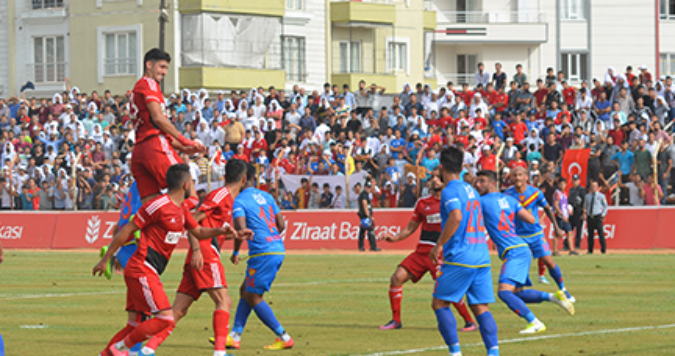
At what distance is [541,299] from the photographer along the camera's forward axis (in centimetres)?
1761

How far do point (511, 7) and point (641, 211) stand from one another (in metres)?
45.2

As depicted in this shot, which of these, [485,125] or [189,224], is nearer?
[189,224]

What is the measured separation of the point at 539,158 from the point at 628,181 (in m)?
2.54

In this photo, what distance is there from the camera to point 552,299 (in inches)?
696

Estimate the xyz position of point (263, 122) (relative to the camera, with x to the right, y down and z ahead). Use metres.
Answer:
(-2.40, -1.79, 42.79)

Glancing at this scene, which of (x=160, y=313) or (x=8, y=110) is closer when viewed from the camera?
(x=160, y=313)

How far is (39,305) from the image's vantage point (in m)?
21.1

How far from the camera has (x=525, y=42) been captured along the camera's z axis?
79081 mm

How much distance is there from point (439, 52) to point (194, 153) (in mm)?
66304

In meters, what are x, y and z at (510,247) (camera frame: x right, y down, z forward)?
(2.22, 0.89, 16.98)

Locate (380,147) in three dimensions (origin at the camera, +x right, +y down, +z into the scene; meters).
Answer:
(1.29, -0.92, 39.85)

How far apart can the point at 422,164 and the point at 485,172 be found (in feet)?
72.9

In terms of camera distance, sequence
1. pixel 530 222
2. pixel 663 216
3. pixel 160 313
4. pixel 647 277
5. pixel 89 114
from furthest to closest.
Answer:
1. pixel 89 114
2. pixel 663 216
3. pixel 647 277
4. pixel 530 222
5. pixel 160 313

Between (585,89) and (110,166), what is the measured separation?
1530 cm

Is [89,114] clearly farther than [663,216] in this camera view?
Yes

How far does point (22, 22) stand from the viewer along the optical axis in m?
63.5

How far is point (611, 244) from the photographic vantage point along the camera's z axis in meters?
36.9

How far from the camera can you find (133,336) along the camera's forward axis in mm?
12634

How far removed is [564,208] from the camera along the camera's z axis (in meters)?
32.0

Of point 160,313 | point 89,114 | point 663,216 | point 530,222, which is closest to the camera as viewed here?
point 160,313

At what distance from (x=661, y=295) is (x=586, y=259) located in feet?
34.3

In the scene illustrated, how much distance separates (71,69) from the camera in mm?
62505
